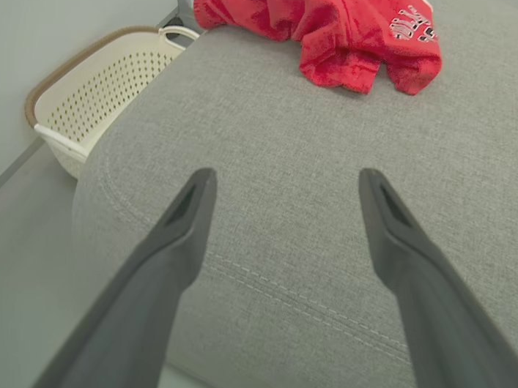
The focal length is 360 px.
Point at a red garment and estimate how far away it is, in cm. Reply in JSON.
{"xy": [359, 23], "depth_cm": 28.1}
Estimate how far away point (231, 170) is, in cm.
24.9
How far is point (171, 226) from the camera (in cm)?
8.3
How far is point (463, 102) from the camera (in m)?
0.304
